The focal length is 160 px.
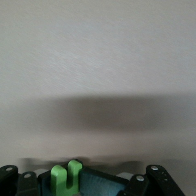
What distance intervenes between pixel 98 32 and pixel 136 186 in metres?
0.12

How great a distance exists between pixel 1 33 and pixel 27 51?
28 mm

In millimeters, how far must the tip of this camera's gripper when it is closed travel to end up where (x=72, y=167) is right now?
43

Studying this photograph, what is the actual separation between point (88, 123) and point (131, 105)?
39 mm

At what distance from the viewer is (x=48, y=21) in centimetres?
13.0

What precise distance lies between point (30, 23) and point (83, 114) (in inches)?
3.47

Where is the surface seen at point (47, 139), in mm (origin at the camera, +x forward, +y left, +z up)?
(137, 44, -37)

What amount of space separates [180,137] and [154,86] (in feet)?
0.16

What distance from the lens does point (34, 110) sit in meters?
0.14

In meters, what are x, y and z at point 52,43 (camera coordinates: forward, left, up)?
(0.131, 0.038, 0.046)

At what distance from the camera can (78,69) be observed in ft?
0.43

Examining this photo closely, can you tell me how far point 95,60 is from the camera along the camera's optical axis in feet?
0.43

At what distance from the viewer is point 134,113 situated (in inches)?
5.18

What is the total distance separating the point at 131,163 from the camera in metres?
0.14

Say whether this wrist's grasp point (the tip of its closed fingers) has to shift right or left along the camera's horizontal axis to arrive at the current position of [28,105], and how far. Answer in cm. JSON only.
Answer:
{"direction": "left", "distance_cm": 4.3}

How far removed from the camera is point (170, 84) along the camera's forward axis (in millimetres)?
129

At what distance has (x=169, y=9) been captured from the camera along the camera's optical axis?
0.411 ft

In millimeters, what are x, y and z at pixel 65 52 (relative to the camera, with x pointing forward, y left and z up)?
(131, 27, 38)

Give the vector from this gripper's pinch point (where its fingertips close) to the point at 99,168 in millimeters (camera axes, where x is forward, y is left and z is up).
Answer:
(-29, -18, 4)

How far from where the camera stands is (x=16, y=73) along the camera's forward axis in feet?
0.44

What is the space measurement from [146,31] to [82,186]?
131 mm
